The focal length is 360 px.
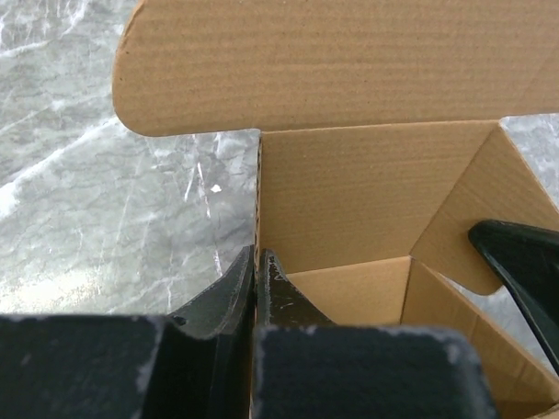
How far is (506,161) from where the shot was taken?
15.1cm

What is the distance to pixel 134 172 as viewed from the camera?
22.9 centimetres

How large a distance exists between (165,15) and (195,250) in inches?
6.31

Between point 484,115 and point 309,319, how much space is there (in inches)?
4.56

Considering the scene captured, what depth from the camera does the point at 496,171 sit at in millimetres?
155

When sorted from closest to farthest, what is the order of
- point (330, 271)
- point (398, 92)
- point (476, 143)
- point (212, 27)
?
point (212, 27) → point (398, 92) → point (476, 143) → point (330, 271)

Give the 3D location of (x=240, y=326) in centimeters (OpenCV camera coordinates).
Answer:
(-0.8, 2.5, 7.5)

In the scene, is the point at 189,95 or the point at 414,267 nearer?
the point at 189,95

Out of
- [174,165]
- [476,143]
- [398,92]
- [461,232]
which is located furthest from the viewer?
[174,165]

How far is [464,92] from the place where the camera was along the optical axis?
0.131 metres

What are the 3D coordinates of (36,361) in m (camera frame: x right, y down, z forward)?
(-0.021, 0.013, 0.031)

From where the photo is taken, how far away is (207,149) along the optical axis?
0.252 meters

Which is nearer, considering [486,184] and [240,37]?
[240,37]

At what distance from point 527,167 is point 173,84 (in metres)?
0.139

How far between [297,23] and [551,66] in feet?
0.319

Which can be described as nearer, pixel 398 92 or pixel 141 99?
pixel 141 99

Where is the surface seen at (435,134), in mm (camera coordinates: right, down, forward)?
(63, -30, 145)

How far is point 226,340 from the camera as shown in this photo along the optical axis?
0.058m

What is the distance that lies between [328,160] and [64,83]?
0.626 ft

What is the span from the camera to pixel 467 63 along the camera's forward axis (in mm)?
121

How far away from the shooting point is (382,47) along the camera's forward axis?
0.110m

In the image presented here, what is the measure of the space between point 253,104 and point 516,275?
0.136m

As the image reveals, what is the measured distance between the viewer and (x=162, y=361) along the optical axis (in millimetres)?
37
